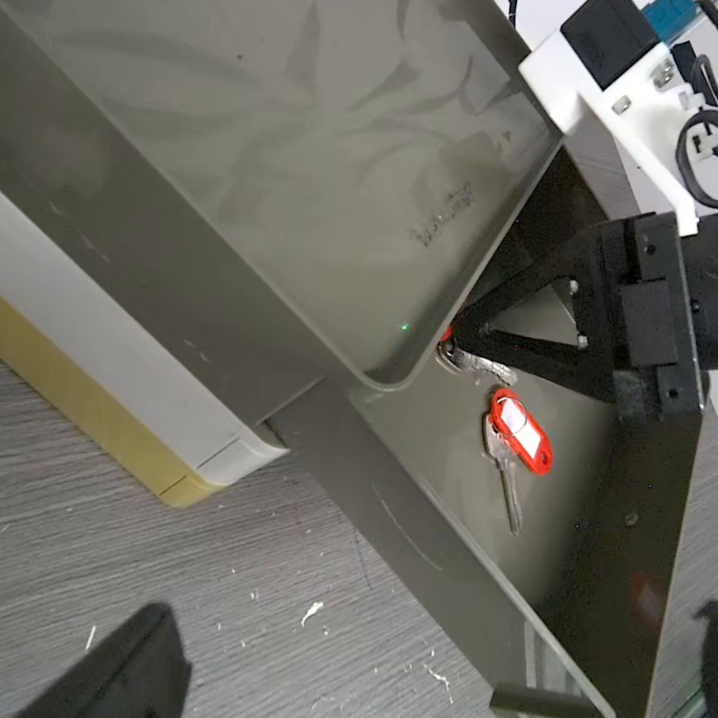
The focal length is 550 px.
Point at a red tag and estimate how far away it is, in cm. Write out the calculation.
Pixel: (513, 421)
Edges: (492, 393), (549, 470)
Size in pixels = sqrt((549 - 492)^2 + (470 - 393)^2) = 96 px
Actual size: about 4.9 cm
Depth = focal length * actual size / size in pixels = 550 * 4.9 / 96 = 28.1 cm
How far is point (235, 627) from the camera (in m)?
0.30
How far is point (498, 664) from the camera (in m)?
0.20
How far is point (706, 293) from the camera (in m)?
0.19
